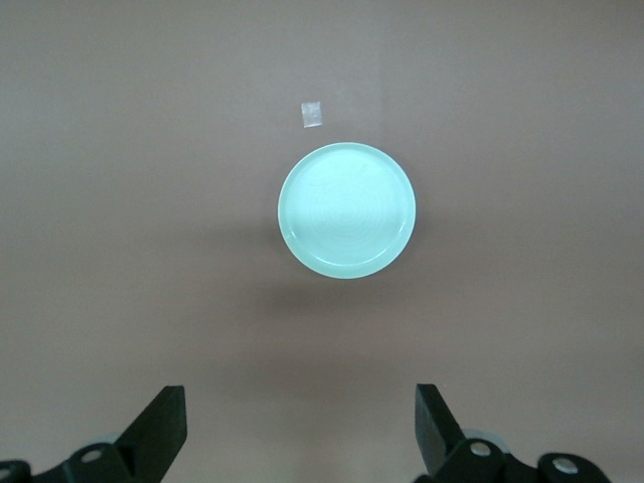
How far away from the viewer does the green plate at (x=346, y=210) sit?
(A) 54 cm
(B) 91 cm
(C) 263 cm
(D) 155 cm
A
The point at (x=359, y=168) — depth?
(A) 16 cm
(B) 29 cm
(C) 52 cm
C
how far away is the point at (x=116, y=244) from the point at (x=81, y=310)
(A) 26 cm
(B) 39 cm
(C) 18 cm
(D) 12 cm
D
